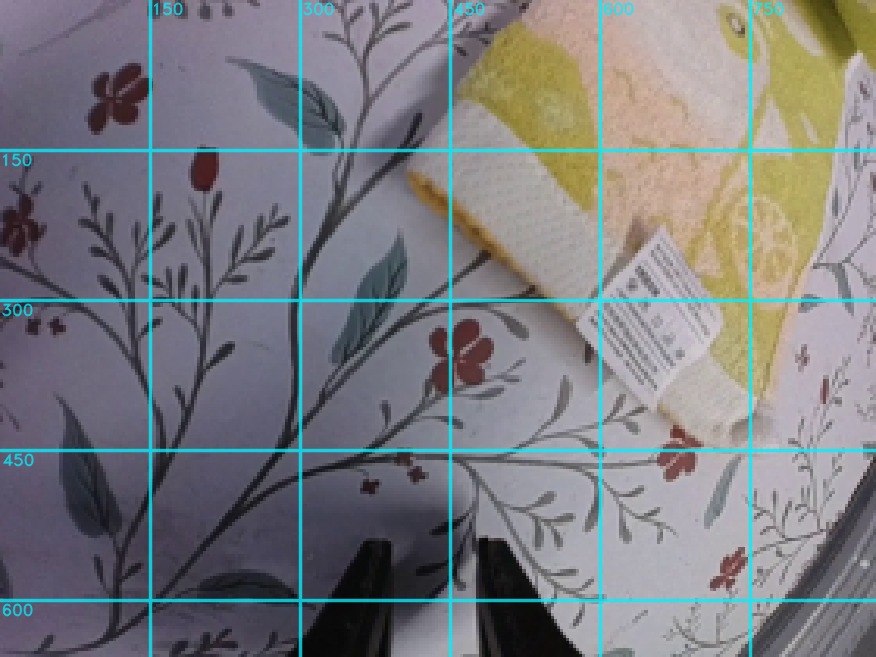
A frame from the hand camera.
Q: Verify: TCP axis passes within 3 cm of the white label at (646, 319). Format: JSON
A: {"answer": false}
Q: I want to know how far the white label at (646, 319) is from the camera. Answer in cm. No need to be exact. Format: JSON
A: {"answer_cm": 10}
